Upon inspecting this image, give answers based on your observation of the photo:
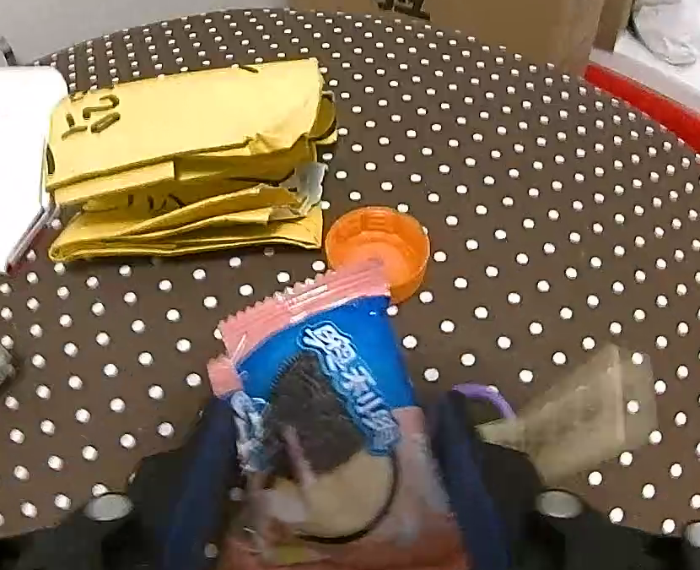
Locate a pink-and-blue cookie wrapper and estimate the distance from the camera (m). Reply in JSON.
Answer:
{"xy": [322, 380], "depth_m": 0.112}

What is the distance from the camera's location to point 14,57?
1.587ft

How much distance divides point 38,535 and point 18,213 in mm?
139

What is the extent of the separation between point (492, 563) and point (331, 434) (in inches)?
1.79

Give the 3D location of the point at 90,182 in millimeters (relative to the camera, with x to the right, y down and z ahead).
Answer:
(-74, -29, 133)

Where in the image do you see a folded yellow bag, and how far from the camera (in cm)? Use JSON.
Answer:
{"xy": [185, 147], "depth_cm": 13.3}

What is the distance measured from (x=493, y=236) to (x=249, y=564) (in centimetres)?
12.2

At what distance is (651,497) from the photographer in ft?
0.369

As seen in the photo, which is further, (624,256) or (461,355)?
(624,256)

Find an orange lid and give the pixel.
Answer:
(376, 246)

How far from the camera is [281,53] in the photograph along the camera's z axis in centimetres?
24.0

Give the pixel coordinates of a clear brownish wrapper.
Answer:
[583, 410]

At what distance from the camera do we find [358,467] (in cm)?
10.1

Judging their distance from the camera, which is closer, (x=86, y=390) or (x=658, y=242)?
(x=86, y=390)

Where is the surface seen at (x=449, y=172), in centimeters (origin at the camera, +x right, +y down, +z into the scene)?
(3.6, -4.1, 18.4)

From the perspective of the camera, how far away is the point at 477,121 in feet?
0.664

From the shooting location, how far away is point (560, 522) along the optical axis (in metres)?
0.069

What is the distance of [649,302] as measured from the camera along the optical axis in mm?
149

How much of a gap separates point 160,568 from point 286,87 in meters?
0.125

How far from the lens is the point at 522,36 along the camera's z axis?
60.1 cm

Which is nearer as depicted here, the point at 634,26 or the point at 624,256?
the point at 624,256
